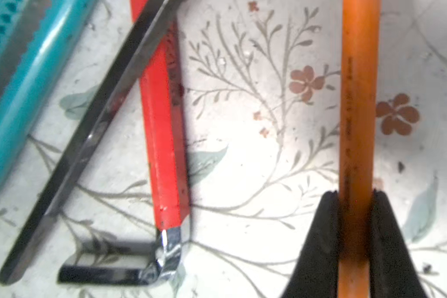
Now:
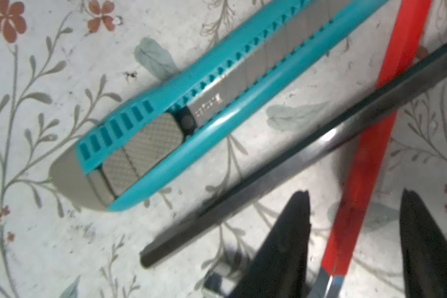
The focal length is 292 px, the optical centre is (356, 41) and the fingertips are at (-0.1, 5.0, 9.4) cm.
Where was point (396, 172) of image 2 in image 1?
[204, 118]
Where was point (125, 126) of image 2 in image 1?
out of view
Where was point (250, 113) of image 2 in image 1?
[35, 112]
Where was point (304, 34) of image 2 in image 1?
[42, 17]
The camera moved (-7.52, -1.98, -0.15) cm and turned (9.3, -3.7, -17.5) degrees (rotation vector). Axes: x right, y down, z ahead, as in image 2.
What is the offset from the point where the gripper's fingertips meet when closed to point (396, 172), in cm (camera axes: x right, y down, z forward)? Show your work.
Match in image 1: (204, 118)
Lens distortion: small
Without the rotation = (204, 118) rotated by (-9.3, 3.7, 17.5) degrees = (198, 119)
Shift in x = 198 - 396 = -198 px
Pixels from centre = 198 - 356 = -158 px
Depth = (focal length * move right - pixels from centre * move ahead) / shift = (292 * (-7.52) - (-158) * (-0.15)) / (-198) = (-2195.84 - 23.7) / (-198) = -2219.54 / (-198) = 11.2 cm
Right of the camera: about 1.5 cm
Down from the camera: about 4.7 cm
From the fingertips = (right, down, depth) - fingertips = (1.5, 4.7, 11.2) - (-0.1, 5.0, 9.4) = (1.6, -0.3, 1.8) cm
Between the fingers? no
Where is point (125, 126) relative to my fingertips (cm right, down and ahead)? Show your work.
Match in image 1: out of view, so can't triangulate
Depth by eye: about 11.1 cm
Right of the camera: about -8.8 cm
Down from the camera: about 3.0 cm
From the fingertips = (right, down, depth) - fingertips = (-8.8, 3.0, 11.1) - (-0.1, 5.0, 9.4) = (-8.7, -2.0, 1.7) cm
Between the fingers? no
